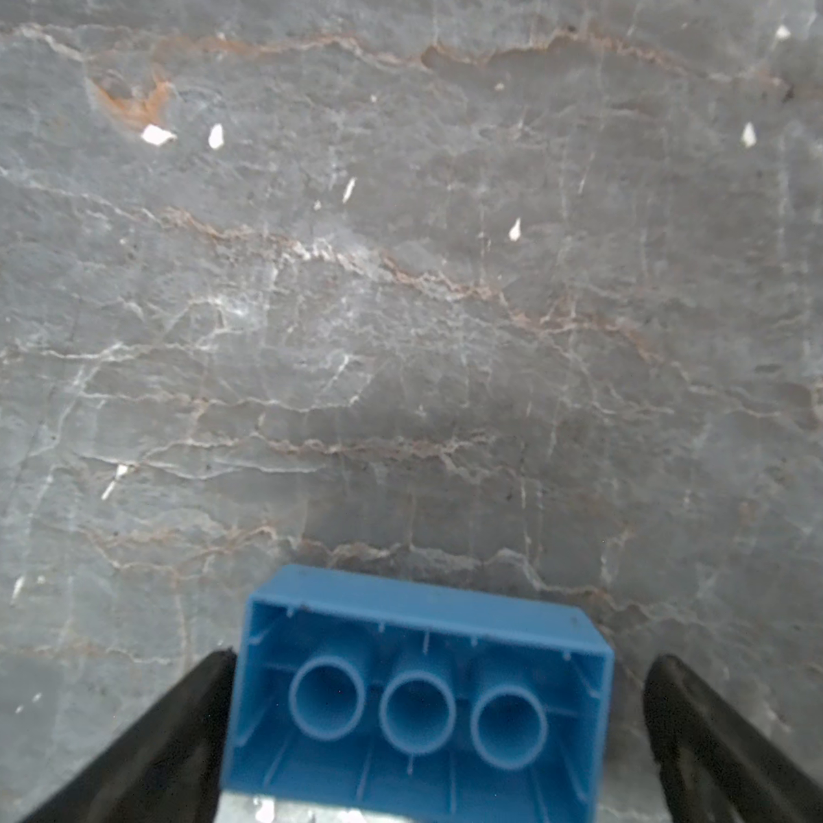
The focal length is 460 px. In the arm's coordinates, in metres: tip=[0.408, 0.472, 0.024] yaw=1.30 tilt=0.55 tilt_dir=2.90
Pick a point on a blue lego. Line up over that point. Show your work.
Blue lego: pixel (421, 705)
Where the gripper would land: (441, 674)
Gap right in the image ≈ -0.003 m
Gap up in the image ≈ -0.003 m
Image right, in the arm's axes = (cos(yaw), sin(yaw)) = (cos(1.30), sin(1.30)) = (0.267, 0.964)
Image up, in the arm's axes = (-sin(yaw), cos(yaw)) = (-0.964, 0.267)
Move = gap right * image right + gap up * image up = -0.003 * (0.267, 0.964) + (-0.003) * (-0.964, 0.267) = (0.002, -0.004) m
New position = tip + move = (0.408, 0.472) + (0.002, -0.004) = (0.410, 0.468) m
Length of the move = sqrt(0.002^2 + (-0.004)^2) = 0.004 m
Lined up before moving (within 0.02 m)? 0.004 < 0.02, so yes
